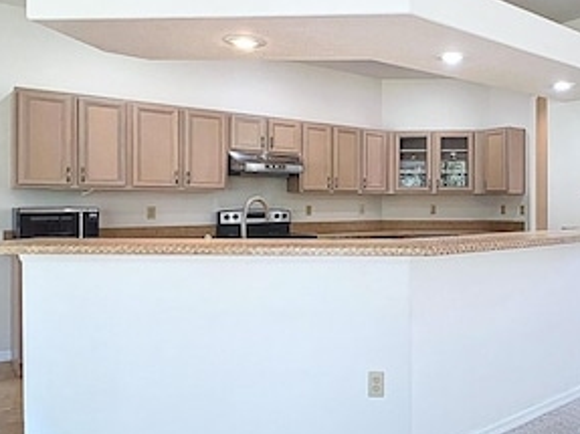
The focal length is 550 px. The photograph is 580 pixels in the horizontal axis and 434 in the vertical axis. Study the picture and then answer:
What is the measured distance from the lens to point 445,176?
19.2ft

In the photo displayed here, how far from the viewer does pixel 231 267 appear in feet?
8.85

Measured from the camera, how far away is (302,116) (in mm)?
5875

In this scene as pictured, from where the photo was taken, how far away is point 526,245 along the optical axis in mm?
2640

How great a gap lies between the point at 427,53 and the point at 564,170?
219cm

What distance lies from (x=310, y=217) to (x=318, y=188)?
1.50 feet

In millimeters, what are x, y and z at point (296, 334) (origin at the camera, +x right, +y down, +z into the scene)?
(61, 540, 2619)

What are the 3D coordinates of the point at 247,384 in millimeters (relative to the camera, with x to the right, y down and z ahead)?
(-155, 774, 2685)

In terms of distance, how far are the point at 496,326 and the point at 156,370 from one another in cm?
168

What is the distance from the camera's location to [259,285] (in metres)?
2.66

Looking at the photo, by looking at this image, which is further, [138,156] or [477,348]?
[138,156]

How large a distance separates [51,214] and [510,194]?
4.12 meters

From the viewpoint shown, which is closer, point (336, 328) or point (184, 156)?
point (336, 328)

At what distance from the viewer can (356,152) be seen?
5914 mm

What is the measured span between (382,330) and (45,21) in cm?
208

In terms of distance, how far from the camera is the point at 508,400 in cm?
282

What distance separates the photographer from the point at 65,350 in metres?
2.92

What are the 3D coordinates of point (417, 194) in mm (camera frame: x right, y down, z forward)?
(1511, -258, 6191)

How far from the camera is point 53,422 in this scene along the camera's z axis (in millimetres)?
2944

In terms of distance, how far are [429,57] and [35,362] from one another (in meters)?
2.50

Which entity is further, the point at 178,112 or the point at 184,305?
the point at 178,112
